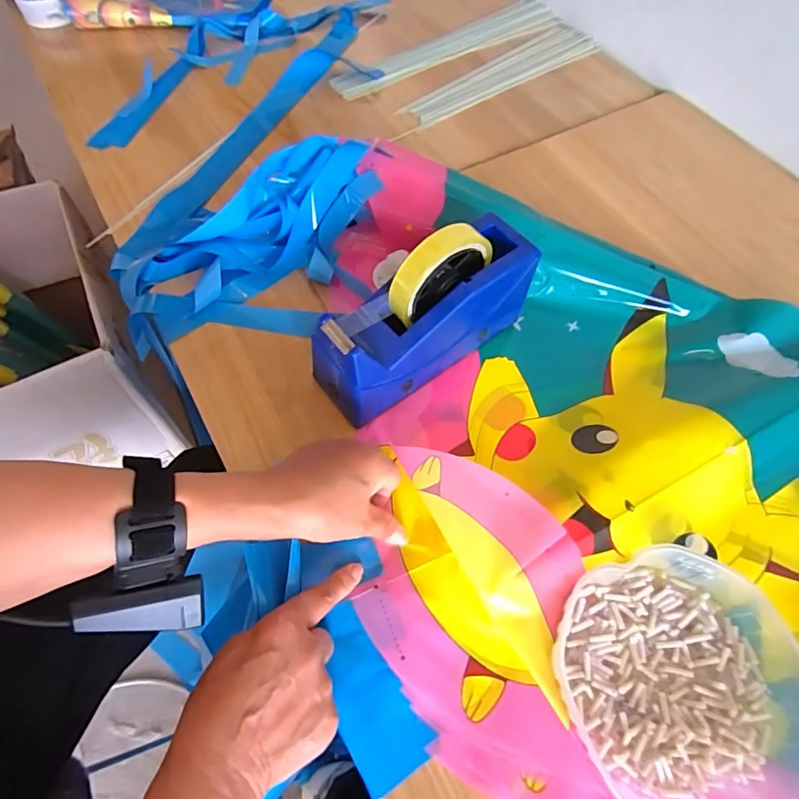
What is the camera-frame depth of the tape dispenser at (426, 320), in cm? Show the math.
Edge pixels: (327, 394), (523, 237)
True size across the line of sight ~ 21.3 cm
Apparent size = sqrt((523 - 327)**2 + (394 - 237)**2) = 251 px
Focal length ~ 480 px
Distance from the camera = focal length * true size / apparent size = 480 * 21.3 / 251 = 40.7 cm
